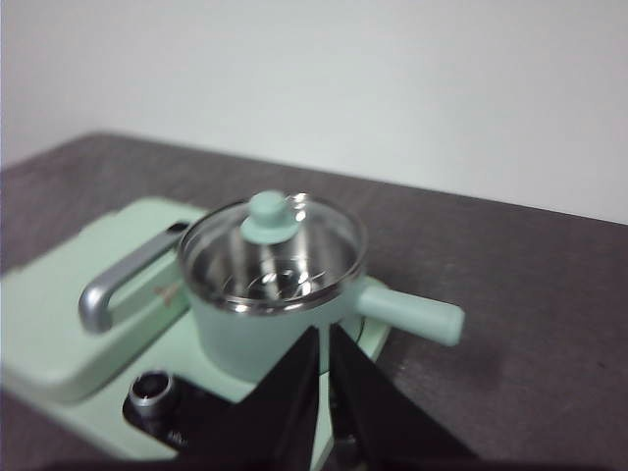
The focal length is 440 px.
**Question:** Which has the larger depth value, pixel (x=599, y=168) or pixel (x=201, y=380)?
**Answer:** Pixel (x=599, y=168)

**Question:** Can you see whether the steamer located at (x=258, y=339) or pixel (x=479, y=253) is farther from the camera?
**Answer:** Pixel (x=479, y=253)

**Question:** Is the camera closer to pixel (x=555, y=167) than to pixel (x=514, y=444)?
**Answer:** No

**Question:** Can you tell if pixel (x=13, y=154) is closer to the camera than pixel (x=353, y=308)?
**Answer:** No

